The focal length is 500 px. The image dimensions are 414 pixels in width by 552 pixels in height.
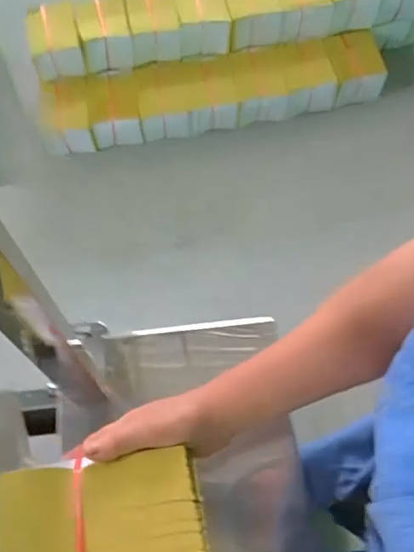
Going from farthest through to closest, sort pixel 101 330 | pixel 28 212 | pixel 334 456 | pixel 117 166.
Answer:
pixel 117 166 > pixel 28 212 > pixel 334 456 > pixel 101 330

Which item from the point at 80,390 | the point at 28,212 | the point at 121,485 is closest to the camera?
the point at 121,485

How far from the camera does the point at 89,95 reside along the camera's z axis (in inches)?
64.52

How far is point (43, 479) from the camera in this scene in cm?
39.5

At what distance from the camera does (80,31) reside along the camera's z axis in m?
1.490

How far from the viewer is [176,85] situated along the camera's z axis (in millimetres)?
1688

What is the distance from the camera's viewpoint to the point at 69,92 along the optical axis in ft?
5.293

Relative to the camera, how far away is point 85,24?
148.0 centimetres

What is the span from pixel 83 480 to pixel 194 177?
1.356m

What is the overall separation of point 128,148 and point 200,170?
246 mm

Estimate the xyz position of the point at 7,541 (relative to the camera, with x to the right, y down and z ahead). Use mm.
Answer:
(-160, 212, 373)

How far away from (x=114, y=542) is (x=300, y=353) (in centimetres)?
20.9

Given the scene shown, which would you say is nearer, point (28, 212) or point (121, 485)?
point (121, 485)

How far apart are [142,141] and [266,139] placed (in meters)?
0.411

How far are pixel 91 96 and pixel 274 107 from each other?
59.4 centimetres

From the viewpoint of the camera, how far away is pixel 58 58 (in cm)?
152.0

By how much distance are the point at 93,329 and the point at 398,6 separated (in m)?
1.564

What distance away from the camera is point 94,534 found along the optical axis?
370mm

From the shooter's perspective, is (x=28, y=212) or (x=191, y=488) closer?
(x=191, y=488)

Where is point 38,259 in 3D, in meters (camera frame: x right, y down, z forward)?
(-0.456, -0.042, 1.312)

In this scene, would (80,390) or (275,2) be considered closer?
(80,390)

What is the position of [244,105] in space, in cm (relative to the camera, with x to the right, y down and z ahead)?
(11.1, -52.7, 158.6)

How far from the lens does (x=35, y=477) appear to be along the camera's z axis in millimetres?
395
